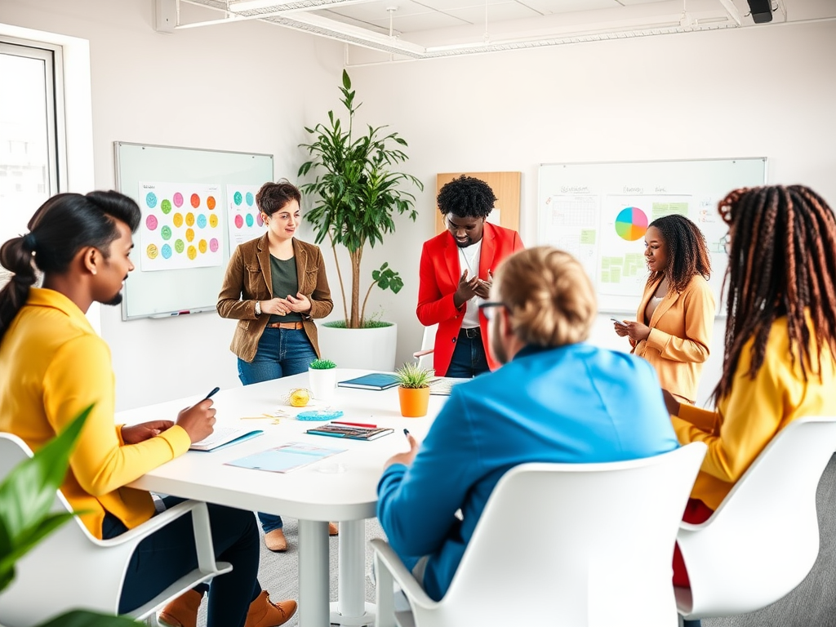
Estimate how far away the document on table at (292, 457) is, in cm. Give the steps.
Edge pixels: (224, 464), (344, 449)
Physical span ≈ 29.1 cm
Span in pixels = √((344 - 224)² + (464 - 449)²) = 121 px
Focal length ≈ 810 px
Distance from the camera = focal length · physical span / span in pixels = 810 · 29.1 / 121 = 194.8 cm
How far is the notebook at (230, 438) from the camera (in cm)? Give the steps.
Edge pixels: (193, 451), (260, 429)
Physical span ≈ 18.4 cm
Span in pixels = √((260 - 193)² + (451 - 429)²) = 71 px
Distance from the camera = focal length · physical span / span in pixels = 810 · 18.4 / 71 = 209.9 cm
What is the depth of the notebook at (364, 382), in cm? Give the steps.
Edge pixels: (337, 382), (399, 382)
Physical span ≈ 22.1 cm
Span in pixels = 399 - 337 = 62 px
Distance from the camera = focal length · physical span / span in pixels = 810 · 22.1 / 62 = 288.7 cm
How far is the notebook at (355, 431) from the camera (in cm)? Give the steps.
Edge pixels: (306, 433), (393, 429)
Physical span ≈ 23.8 cm
Span in pixels = √((393 - 306)² + (433 - 429)²) = 87 px
Distance from the camera = focal length · physical span / span in pixels = 810 · 23.8 / 87 = 221.6 cm
